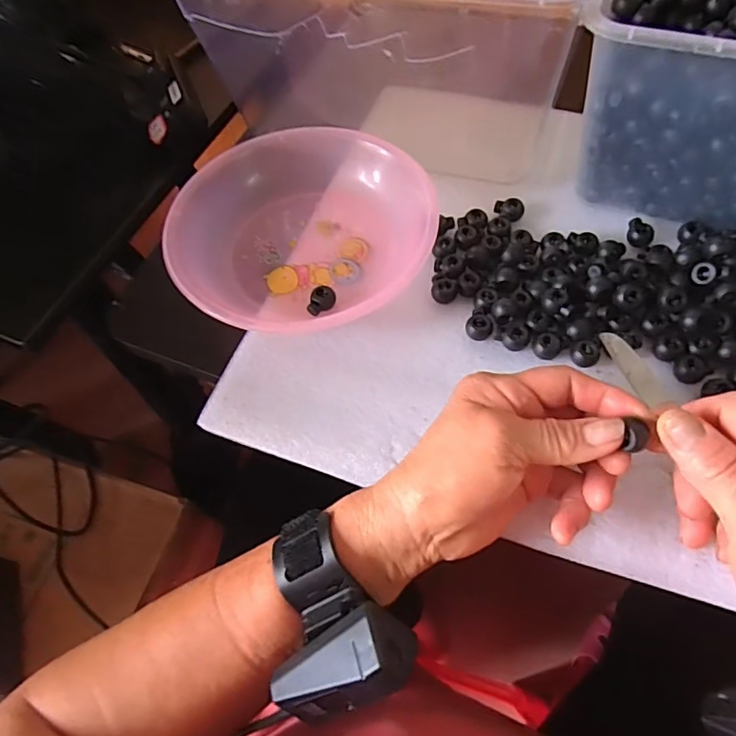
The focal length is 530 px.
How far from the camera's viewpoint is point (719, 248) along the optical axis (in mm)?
346

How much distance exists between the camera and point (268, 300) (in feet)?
1.272

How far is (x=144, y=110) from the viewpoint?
46.7cm

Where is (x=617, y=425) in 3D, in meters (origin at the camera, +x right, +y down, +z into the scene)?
(0.120, 0.028, 0.257)

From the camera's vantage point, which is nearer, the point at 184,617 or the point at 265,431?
the point at 184,617

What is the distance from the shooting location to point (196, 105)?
47.4 centimetres

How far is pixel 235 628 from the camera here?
0.267 meters

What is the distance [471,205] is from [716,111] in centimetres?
16.1

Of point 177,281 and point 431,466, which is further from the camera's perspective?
point 177,281

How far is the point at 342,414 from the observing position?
0.343m

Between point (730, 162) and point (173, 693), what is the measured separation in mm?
442

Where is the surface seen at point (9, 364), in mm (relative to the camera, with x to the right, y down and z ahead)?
(-820, -7, 1222)

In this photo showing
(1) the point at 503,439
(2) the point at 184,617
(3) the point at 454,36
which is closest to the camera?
(1) the point at 503,439

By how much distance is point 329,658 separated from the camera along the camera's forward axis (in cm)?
24.2

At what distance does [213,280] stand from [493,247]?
0.203 meters

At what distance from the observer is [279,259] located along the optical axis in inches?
15.88

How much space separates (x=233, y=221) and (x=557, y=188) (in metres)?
0.259

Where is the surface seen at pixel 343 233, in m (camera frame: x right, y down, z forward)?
(-0.019, -0.104, 0.414)

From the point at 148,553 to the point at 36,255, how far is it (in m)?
0.318

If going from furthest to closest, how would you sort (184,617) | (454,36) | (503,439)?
1. (454,36)
2. (184,617)
3. (503,439)

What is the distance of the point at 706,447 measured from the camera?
0.787 ft

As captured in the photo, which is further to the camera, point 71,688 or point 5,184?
point 5,184

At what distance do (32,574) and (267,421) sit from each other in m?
0.415
